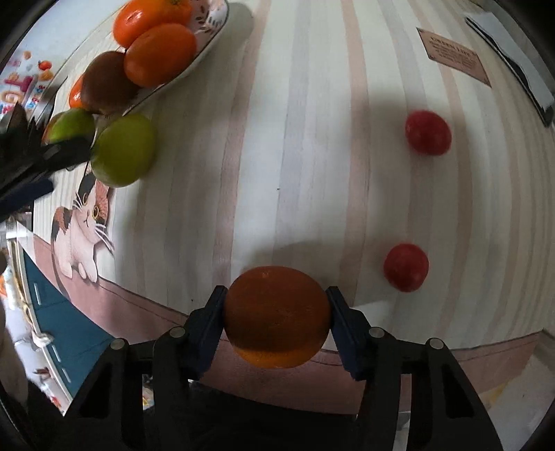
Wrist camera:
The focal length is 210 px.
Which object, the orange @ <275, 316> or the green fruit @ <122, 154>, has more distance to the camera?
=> the green fruit
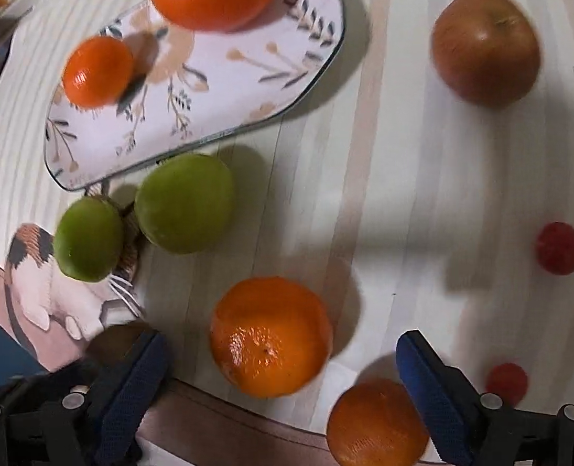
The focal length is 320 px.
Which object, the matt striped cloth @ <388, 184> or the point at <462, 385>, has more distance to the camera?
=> the matt striped cloth @ <388, 184>
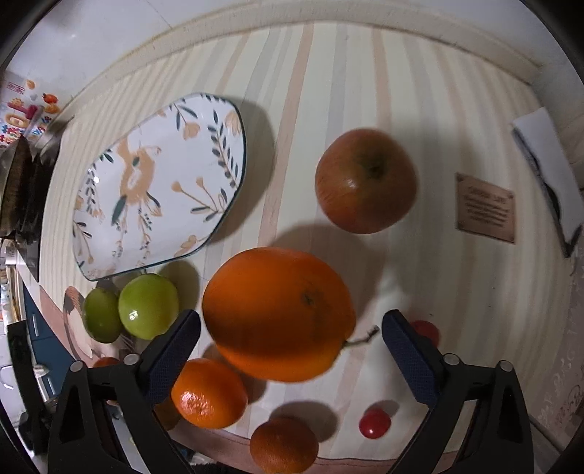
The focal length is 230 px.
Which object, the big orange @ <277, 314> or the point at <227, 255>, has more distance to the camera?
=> the point at <227, 255>
